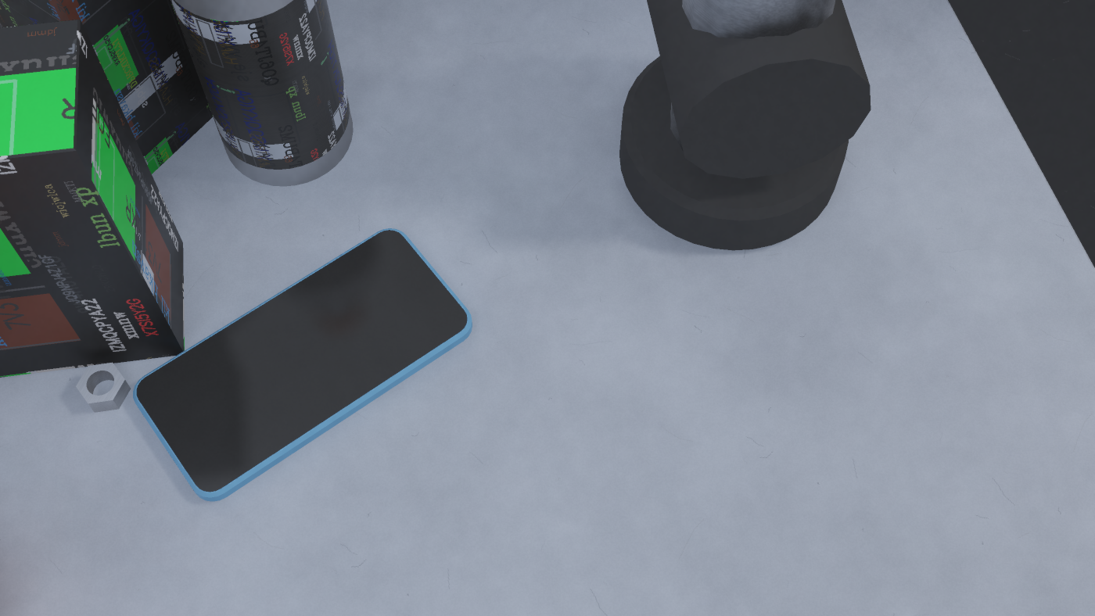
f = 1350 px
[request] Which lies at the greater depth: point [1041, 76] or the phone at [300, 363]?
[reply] point [1041, 76]
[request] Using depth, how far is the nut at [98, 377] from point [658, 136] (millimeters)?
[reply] 286
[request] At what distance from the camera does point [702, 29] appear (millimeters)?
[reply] 565
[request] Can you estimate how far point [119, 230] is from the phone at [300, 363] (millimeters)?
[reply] 117
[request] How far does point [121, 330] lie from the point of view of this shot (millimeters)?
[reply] 603
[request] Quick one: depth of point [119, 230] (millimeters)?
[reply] 535
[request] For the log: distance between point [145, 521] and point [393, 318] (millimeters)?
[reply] 143
